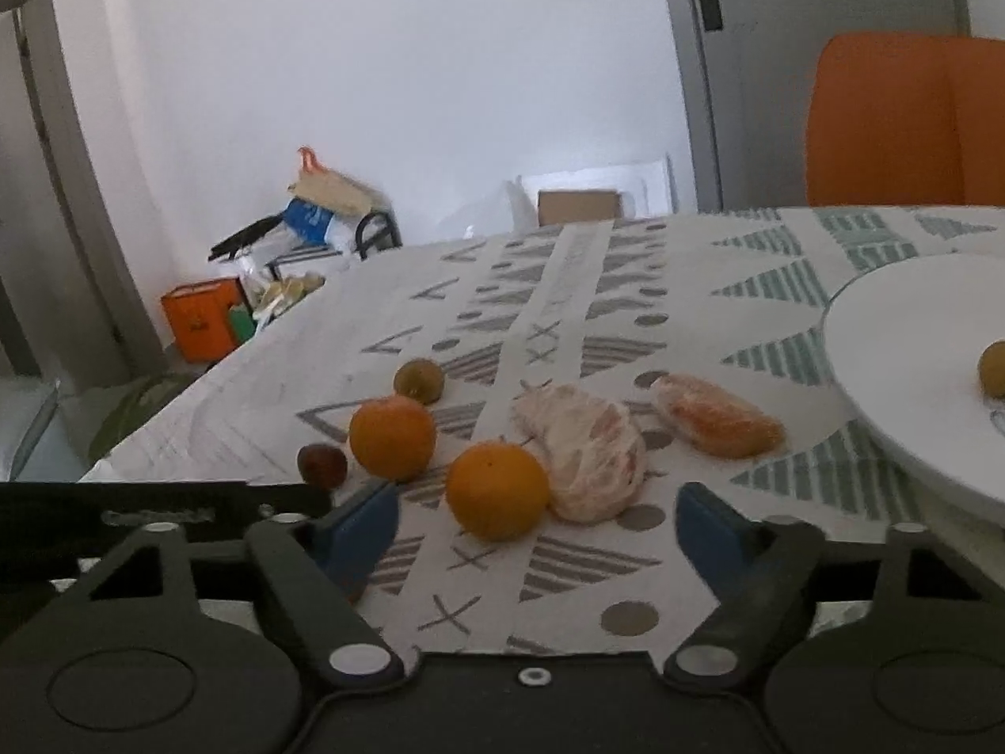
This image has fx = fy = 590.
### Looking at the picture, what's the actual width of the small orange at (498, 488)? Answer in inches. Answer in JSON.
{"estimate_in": 1.5}

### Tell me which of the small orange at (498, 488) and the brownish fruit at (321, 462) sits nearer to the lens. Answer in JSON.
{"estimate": "small orange"}

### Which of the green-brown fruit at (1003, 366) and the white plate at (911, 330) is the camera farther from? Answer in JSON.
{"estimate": "white plate"}

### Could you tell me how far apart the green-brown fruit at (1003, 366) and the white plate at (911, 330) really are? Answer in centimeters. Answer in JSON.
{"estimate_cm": 5.5}

